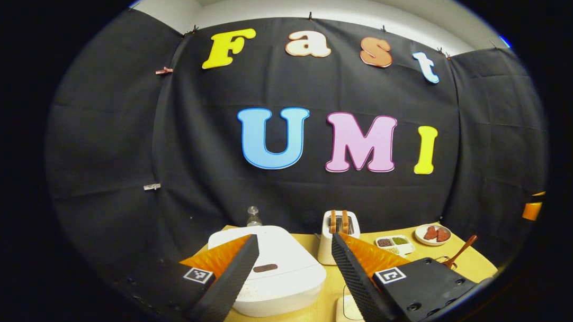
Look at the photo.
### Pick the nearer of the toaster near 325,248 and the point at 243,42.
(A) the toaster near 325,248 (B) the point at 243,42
(A)

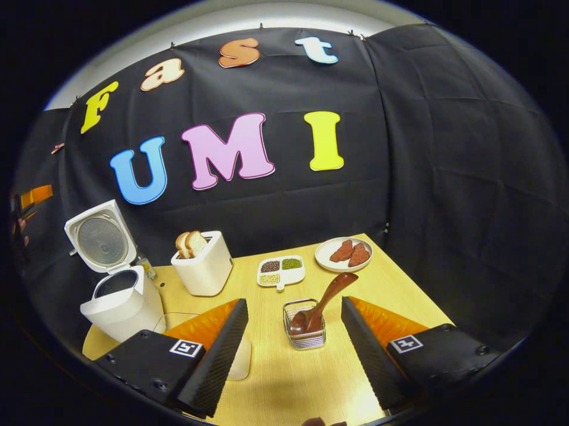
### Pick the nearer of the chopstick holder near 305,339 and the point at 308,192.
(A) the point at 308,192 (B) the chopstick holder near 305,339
(B)

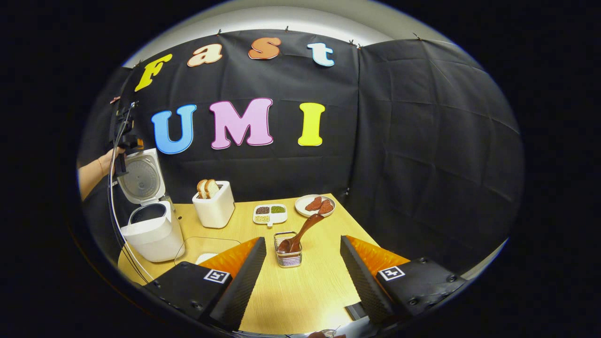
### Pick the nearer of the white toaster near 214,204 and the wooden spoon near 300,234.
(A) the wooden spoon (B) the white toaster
(A)

